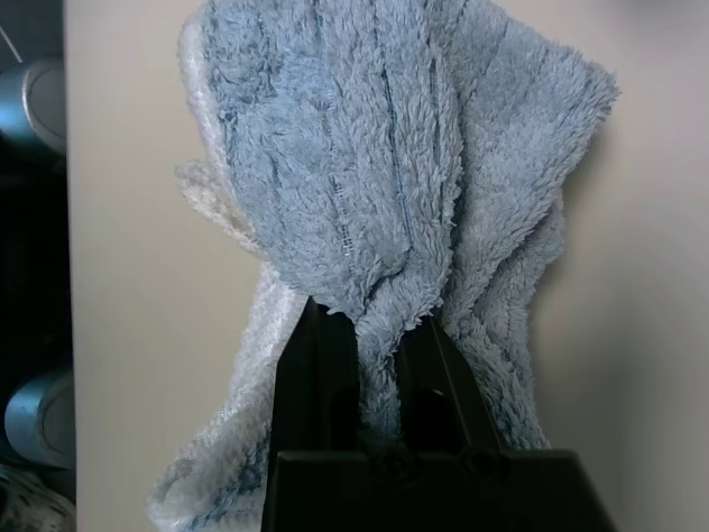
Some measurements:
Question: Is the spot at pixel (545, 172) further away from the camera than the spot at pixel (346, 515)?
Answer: Yes.

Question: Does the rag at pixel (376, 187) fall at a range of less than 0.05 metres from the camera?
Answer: No.

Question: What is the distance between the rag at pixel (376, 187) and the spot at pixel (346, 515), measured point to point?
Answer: I get 0.071 metres.

